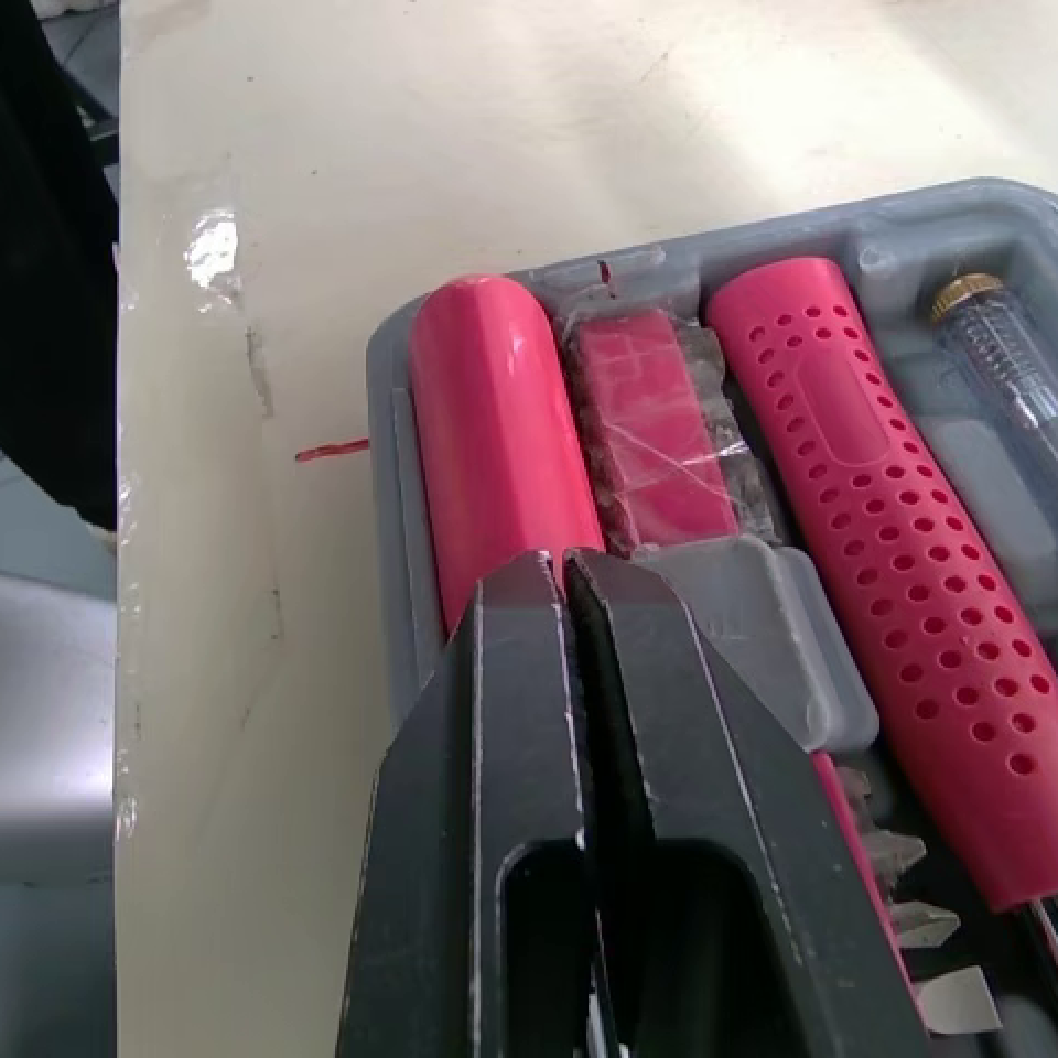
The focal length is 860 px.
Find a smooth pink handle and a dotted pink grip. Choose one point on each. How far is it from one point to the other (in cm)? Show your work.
Smooth pink handle: at (494, 444), depth ≈ 11.4 cm
Dotted pink grip: at (915, 596), depth ≈ 11.0 cm
Difference across the image ≈ 5.8 cm
Depth difference = 11.4 − 11.0 = 0.4 cm
Straight-line distance = √(difference across the image² + depth difference²) = √(5.8² + 0.4²) = 5.8 cm
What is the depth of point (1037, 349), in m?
0.127
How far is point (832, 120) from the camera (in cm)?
19.0
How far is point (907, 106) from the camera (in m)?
0.189
